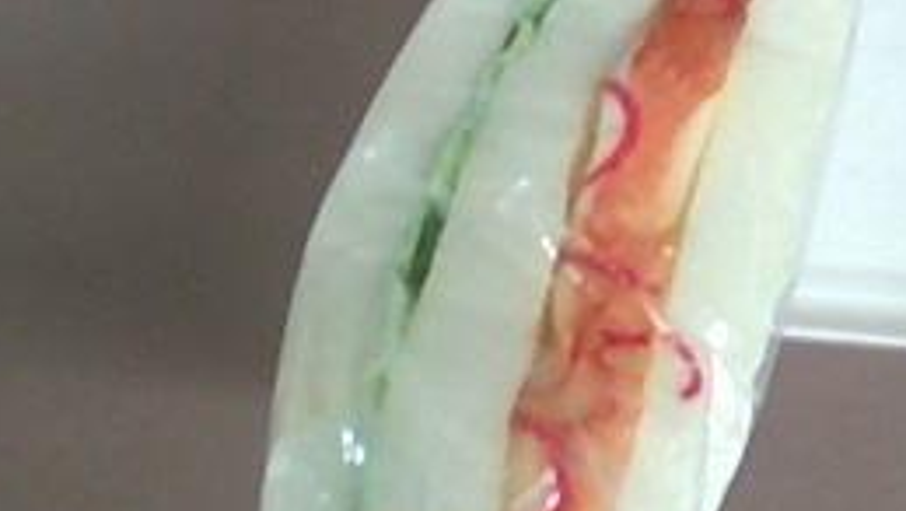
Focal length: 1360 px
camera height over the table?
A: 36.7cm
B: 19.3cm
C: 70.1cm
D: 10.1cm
A
